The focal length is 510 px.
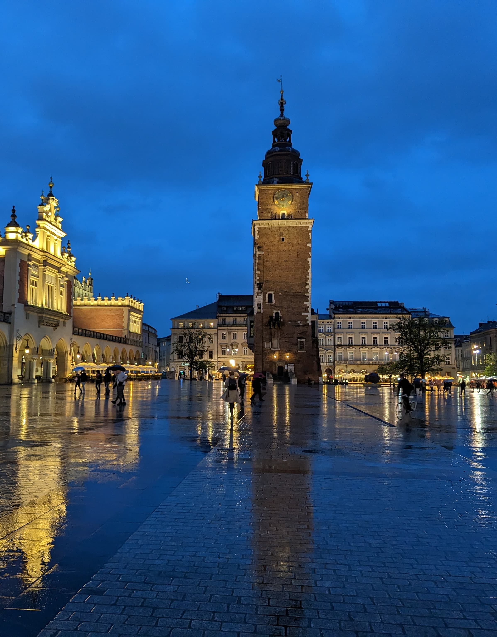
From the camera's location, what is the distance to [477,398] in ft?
117

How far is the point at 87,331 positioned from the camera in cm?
6325

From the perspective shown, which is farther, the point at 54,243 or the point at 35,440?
the point at 54,243

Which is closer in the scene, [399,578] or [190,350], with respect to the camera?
[399,578]

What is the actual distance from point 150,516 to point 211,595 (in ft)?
6.64

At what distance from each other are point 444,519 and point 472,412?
17473 mm

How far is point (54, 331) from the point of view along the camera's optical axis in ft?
177

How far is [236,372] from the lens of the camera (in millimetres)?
15281

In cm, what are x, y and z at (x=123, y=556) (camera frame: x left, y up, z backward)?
(103, -198, -422)

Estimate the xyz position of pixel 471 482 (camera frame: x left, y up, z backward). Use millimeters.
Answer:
(-3182, -2345, -7250)

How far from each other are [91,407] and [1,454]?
11997 mm

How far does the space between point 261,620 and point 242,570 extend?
2.58 ft

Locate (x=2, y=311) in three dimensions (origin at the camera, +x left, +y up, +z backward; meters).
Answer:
(21.71, 0.63, -44.88)

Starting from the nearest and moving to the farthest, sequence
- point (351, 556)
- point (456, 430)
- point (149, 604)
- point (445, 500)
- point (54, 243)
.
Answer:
point (149, 604), point (351, 556), point (445, 500), point (456, 430), point (54, 243)

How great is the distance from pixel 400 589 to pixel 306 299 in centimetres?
6028

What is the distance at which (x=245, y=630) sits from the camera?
308 centimetres

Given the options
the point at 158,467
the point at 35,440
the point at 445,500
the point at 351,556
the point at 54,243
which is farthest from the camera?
the point at 54,243

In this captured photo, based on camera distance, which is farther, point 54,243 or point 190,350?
point 190,350

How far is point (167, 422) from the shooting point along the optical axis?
1486 centimetres

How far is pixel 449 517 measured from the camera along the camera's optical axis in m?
5.47

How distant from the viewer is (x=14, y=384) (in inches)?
1767

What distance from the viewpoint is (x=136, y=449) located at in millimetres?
9781

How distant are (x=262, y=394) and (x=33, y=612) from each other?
24.6m
